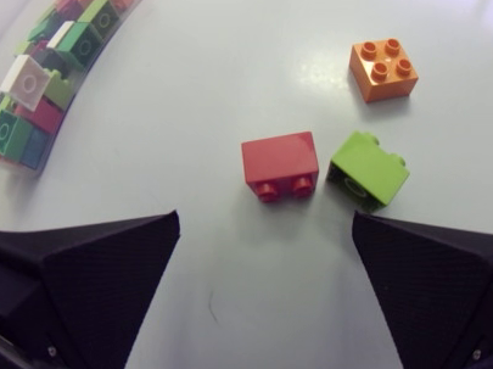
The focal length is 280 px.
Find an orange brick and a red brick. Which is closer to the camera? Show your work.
Orange brick: pixel (385, 70), depth ≈ 13.9 cm
Red brick: pixel (281, 166), depth ≈ 11.7 cm
Depths: 11.7 < 13.9
Closer to the camera: red brick
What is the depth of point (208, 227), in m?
0.143
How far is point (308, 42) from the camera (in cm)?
17.9
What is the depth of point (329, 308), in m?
0.119
